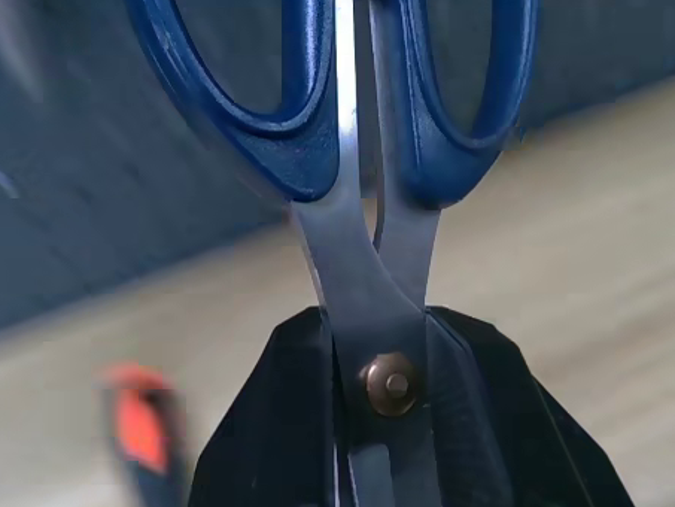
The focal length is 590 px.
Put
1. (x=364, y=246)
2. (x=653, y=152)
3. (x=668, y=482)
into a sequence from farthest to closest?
(x=653, y=152)
(x=668, y=482)
(x=364, y=246)

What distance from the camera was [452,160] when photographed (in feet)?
0.30

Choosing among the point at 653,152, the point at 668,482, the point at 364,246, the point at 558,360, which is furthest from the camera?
the point at 653,152

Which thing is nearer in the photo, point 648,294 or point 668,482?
point 668,482

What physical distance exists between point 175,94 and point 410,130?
0.04 meters

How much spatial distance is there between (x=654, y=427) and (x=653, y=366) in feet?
0.08

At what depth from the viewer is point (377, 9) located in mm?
93

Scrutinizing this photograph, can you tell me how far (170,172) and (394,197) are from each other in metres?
0.17

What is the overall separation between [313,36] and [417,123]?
0.02 metres

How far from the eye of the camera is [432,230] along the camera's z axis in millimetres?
94

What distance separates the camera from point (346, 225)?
89 mm

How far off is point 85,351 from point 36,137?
109mm

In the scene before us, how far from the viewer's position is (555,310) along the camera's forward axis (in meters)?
0.25

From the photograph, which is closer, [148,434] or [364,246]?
[364,246]

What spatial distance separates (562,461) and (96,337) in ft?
0.85

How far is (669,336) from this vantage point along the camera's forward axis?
233 millimetres

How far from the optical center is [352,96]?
90 millimetres

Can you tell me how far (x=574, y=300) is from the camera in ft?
0.82

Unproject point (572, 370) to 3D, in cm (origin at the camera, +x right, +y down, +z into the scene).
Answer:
(9.3, 4.6, 23.1)

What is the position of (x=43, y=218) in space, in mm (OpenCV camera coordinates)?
(-122, -15, 242)

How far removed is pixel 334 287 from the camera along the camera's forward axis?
0.09 meters

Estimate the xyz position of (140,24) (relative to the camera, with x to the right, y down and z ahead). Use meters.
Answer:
(-0.025, -0.029, 0.075)

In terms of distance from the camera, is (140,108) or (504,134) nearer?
(504,134)
